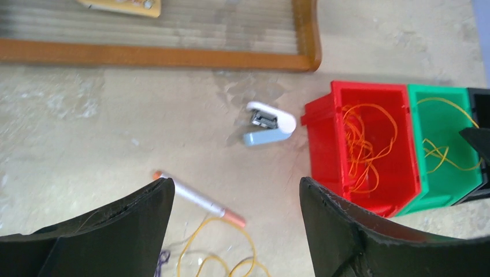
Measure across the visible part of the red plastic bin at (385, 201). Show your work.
Physical size ≈ 13.0 cm
Opposite edges: (310, 156), (413, 142)
Size in pixels = √((413 - 310)² + (156 - 142)²) = 104 px
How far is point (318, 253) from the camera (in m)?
0.11
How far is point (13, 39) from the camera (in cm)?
23.2
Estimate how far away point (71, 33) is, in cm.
26.8
